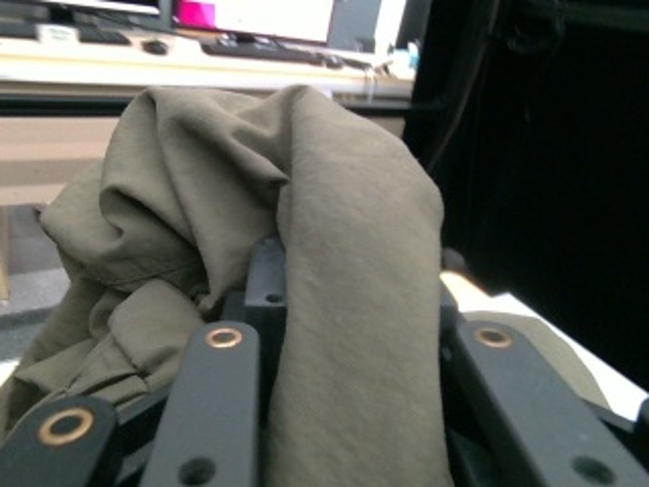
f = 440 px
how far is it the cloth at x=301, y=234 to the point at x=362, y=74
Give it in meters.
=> 1.69 m
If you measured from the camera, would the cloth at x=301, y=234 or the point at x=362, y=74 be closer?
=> the cloth at x=301, y=234
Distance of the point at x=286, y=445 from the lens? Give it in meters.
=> 0.07 m
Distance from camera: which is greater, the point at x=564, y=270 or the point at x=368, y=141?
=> the point at x=564, y=270
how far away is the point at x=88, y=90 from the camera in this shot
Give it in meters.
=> 1.14 m
